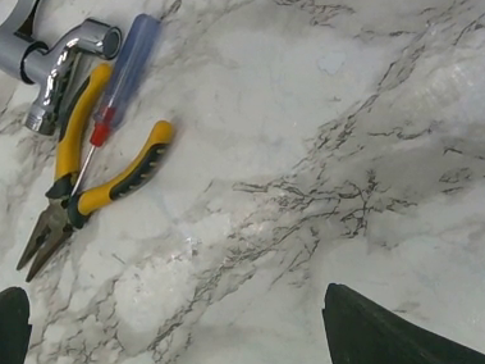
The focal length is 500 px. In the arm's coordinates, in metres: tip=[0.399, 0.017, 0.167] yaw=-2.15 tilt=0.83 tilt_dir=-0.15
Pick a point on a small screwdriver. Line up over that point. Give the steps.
Small screwdriver: at (138, 42)
Going straight down, the gripper lands at: (298, 232)
Error right in the picture ≈ -0.091 m
Error up in the picture ≈ 0.110 m
Picture right, in the arm's axes = (cos(yaw), sin(yaw)) = (cos(-2.15), sin(-2.15)) = (-0.547, -0.837)
Picture up, in the arm's axes = (-sin(yaw), cos(yaw)) = (0.837, -0.547)
Move = error right × picture right + error up × picture up = -0.091 × (-0.547, -0.837) + 0.110 × (0.837, -0.547) = (0.142, 0.016) m
Target = tip + move = (0.399, 0.017) + (0.142, 0.016) = (0.541, 0.033) m
Length of the move = √(0.142² + 0.016²) = 0.143 m
Lined up before the move (within 0.02 m)? 0.143 ≥ 0.02, so no
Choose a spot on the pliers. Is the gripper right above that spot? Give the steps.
Pliers: at (65, 215)
Going straight down, the gripper lands at: (298, 232)
Error right in the picture ≈ -0.151 m
Error up in the picture ≈ 0.006 m
Picture right, in the arm's axes = (cos(yaw), sin(yaw)) = (cos(-2.15), sin(-2.15)) = (-0.547, -0.837)
Picture up, in the arm's axes = (-sin(yaw), cos(yaw)) = (0.837, -0.547)
Move = error right × picture right + error up × picture up = -0.151 × (-0.547, -0.837) + 0.006 × (0.837, -0.547) = (0.088, 0.123) m
Target = tip + move = (0.399, 0.017) + (0.088, 0.123) = (0.487, 0.140) m
Length of the move = √(0.088² + 0.123²) = 0.151 m
Lined up (within 0.02 m)? 0.151 ≥ 0.02, so no
